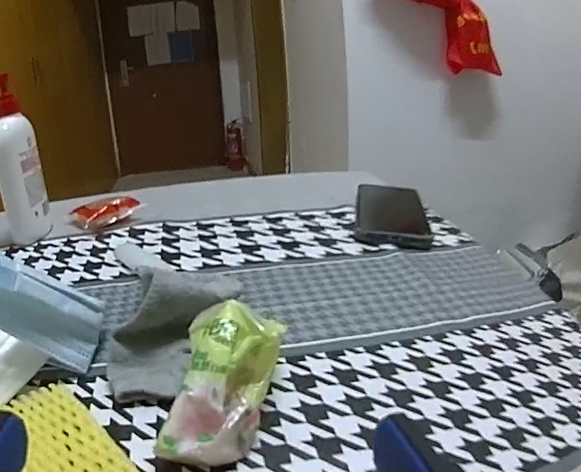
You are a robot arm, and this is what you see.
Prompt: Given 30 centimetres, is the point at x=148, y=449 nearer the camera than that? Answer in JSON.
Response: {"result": true}

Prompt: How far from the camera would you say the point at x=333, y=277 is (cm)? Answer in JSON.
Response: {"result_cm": 33.0}

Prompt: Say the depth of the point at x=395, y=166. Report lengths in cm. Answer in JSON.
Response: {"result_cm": 147.6}

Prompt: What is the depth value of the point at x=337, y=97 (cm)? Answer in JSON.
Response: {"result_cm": 145.1}

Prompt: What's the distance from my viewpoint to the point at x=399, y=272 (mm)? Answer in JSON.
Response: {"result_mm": 340}

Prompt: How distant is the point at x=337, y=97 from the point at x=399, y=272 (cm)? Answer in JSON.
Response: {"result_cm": 123.2}

